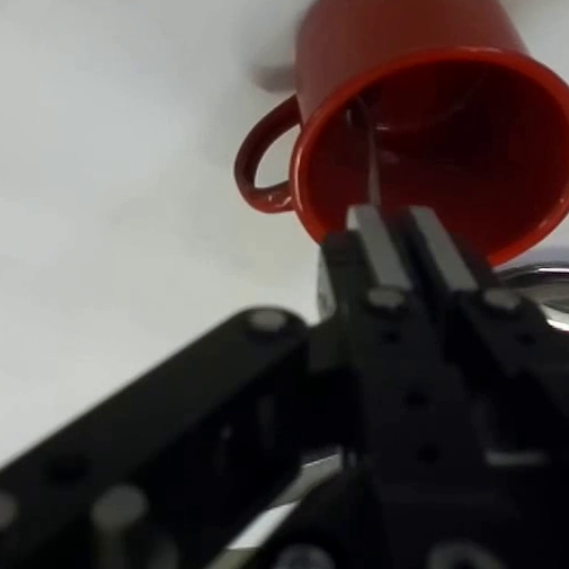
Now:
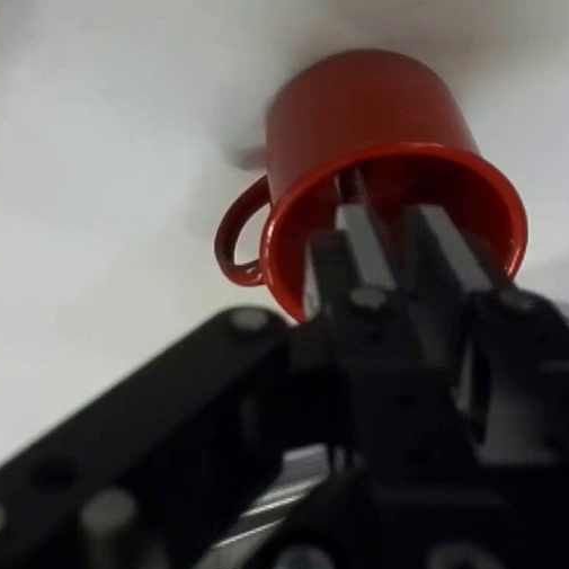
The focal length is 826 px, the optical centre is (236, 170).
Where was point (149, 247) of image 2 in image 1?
[159, 173]
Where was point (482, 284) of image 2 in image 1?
on the gripper
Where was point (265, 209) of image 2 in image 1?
[293, 131]
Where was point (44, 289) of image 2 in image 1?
[44, 215]
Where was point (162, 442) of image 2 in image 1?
on the gripper
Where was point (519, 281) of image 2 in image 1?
[556, 228]
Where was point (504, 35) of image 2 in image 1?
out of view
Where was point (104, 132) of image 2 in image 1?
[117, 41]
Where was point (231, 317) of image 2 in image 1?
on the gripper
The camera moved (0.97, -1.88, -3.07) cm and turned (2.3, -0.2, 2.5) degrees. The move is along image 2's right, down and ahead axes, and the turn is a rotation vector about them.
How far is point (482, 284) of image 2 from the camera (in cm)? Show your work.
Match in image 1: it moves with the camera, so can't triangulate
Depth ≈ 13.8 cm
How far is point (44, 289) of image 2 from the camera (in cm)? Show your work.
Match in image 1: (44, 215)
Lens distortion: small
Without the rotation = (44, 215) rotated by (-2.3, 0.2, -2.5) degrees = (49, 257)
Disparity in y = 257 - 289 = -32 px
Pixels from centre = 257 - 170 = 87 px
Depth = (focal length · move down - pixels from centre · move ahead) / disparity = (826 · (-1.88) - 87 · (-3.07)) / (-32) = (-1552.88 - (-267.09)) / (-32) = -1285.79 / (-32) = 40.2 cm
